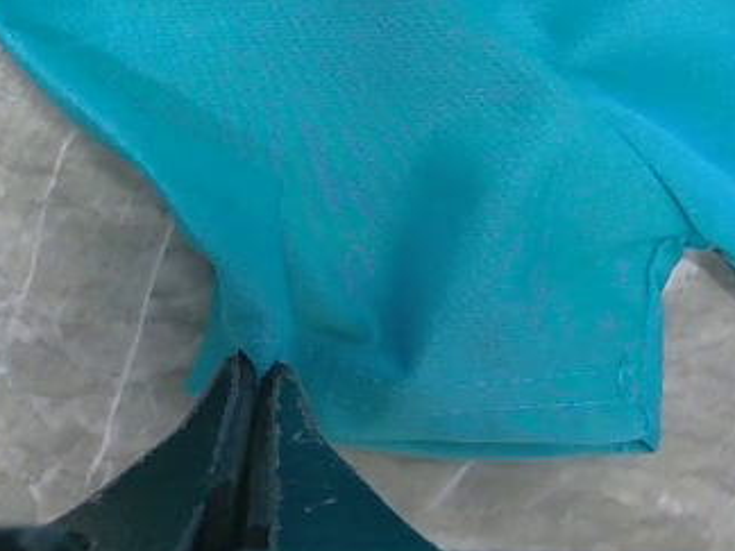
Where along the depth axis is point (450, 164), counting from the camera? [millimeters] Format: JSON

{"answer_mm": 181}

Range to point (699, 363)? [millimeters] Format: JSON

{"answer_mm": 212}

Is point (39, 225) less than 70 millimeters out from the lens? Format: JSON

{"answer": false}

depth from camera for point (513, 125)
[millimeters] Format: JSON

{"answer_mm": 181}

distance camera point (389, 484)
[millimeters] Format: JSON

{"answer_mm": 191}

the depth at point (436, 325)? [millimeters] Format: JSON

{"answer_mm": 183}

